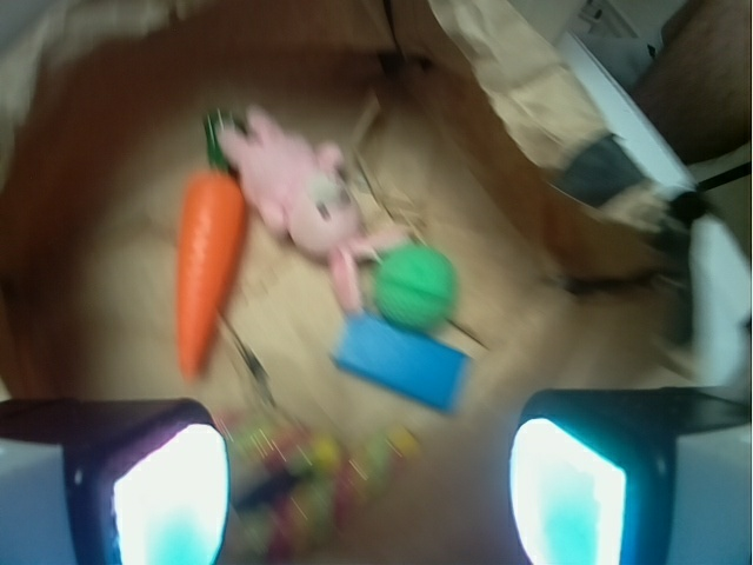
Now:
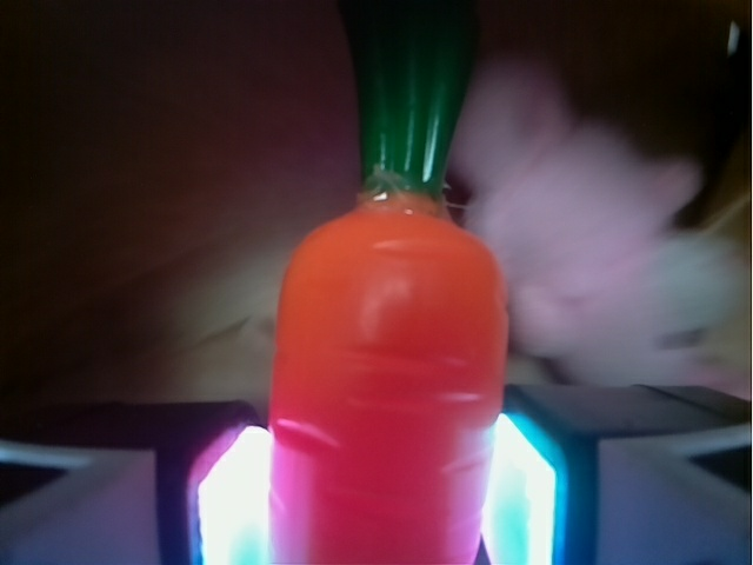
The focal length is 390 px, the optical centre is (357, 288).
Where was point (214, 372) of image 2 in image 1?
[125, 246]
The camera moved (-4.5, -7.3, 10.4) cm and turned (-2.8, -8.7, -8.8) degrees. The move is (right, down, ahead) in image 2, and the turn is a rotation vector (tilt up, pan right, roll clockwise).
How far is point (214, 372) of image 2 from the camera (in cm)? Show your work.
Match in image 1: (125, 246)
Lens distortion: small
Corrected for the turn = (125, 246) rotated by (2.8, 8.7, 8.8) degrees = (207, 202)
Shift in y = 202 - 372 = -170 px
Pixels from centre = 202 - 288 = -86 px
Depth = (focal length · move down - pixels from centre · move ahead) / shift = (390 · (-7.3) - (-86) · 10.4) / (-170) = (-2847 - (-894.4)) / (-170) = -1952.6 / (-170) = 11.5 cm
